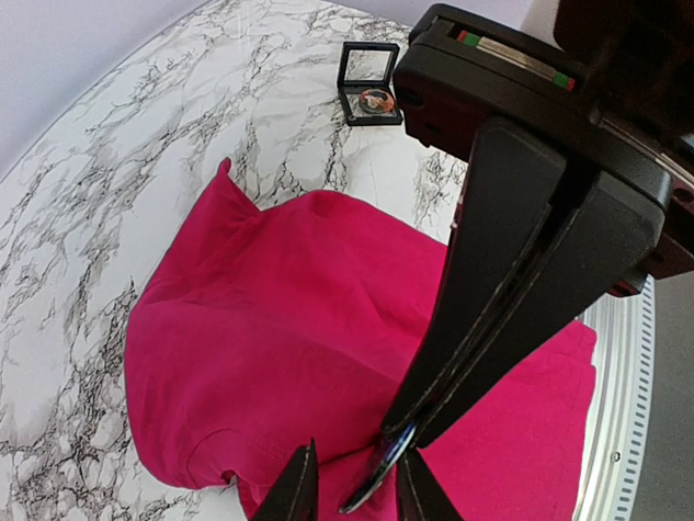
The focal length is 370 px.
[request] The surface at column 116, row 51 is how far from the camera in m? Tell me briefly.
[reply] 0.449 m from the camera.
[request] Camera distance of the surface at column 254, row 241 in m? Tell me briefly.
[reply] Looks like 0.326 m.
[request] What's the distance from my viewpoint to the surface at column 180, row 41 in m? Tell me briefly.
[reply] It's about 0.479 m away.
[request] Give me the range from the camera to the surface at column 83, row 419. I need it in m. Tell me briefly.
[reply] Depth: 0.242 m.
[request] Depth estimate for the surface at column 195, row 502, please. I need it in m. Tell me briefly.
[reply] Roughly 0.230 m.
